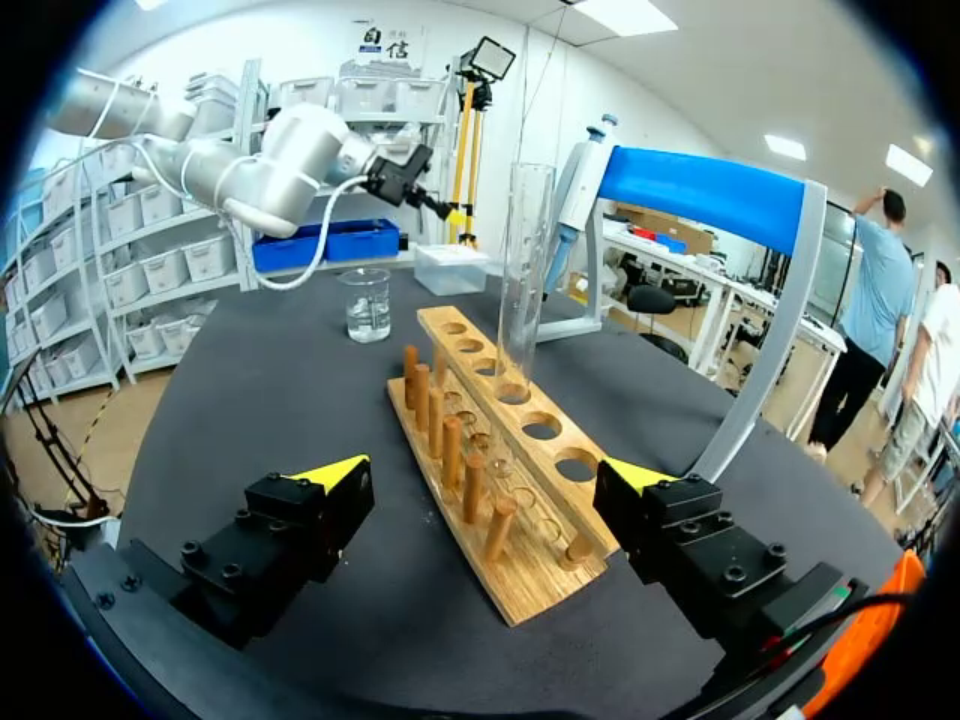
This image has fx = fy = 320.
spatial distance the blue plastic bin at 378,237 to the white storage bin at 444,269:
50 inches
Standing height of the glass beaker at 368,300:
3 inches
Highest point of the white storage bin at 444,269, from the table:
3 inches
